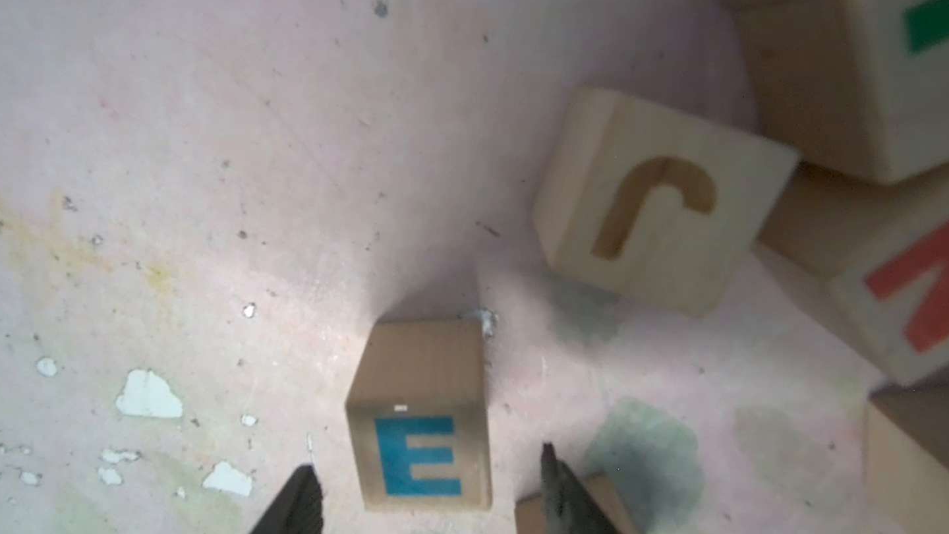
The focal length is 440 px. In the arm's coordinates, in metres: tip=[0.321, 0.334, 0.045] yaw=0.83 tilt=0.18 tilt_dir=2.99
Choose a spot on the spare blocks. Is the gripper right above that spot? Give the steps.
Spare blocks: pixel (665, 202)
Where the gripper would land: (423, 481)
Offset right in the picture ≈ 0.039 m
Offset up in the picture ≈ 0.059 m
Picture right, in the arm's axes = (cos(yaw), sin(yaw)) = (cos(0.83), sin(0.83)) = (0.675, 0.738)
Picture up, in the arm's axes = (-sin(yaw), cos(yaw)) = (-0.738, 0.675)
Move = offset right * picture right + offset up * picture up = 0.039 * (0.675, 0.738) + 0.059 * (-0.738, 0.675) = (-0.017, 0.069) m
Target = tip + move = (0.321, 0.334) + (-0.017, 0.069) = (0.304, 0.403) m
Distance to move = sqrt((-0.017)^2 + 0.069^2) = 0.071 m
Lined up (within 0.02 m)? 0.071 >= 0.02, so no
